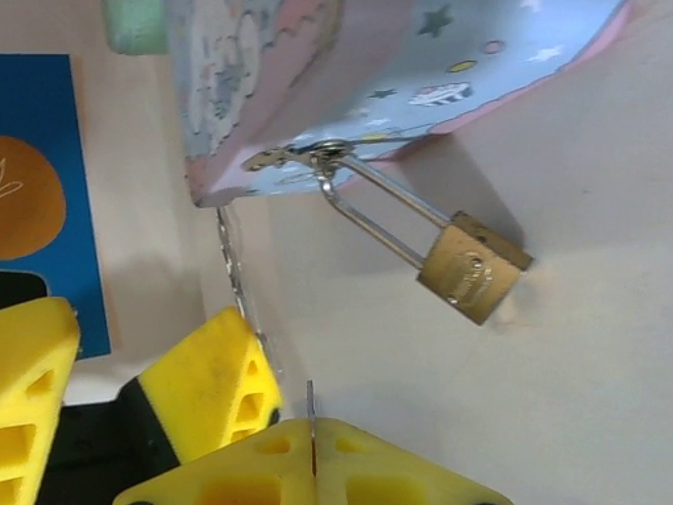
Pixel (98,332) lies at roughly 69 centimetres from the camera.
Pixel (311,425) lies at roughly 9 centimetres from the camera.
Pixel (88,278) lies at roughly 69 centimetres from the camera.
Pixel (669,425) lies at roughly 12 centimetres from the camera.
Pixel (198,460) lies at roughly 7 centimetres from the camera.
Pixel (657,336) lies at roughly 12 centimetres from the camera.
